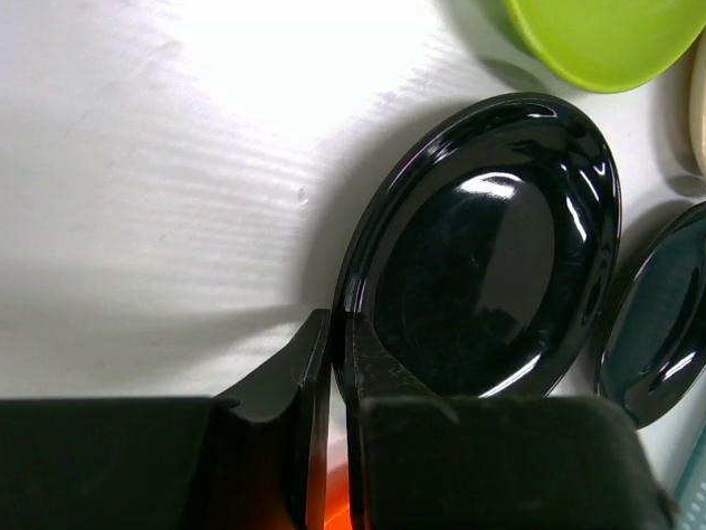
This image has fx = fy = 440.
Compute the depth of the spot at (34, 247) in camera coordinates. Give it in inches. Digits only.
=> 4.3
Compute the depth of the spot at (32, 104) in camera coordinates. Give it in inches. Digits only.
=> 4.0
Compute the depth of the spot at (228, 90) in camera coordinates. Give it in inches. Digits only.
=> 4.7
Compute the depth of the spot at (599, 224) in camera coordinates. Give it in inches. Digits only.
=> 7.4
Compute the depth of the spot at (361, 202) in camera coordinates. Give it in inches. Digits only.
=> 5.9
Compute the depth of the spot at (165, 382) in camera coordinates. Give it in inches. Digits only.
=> 5.4
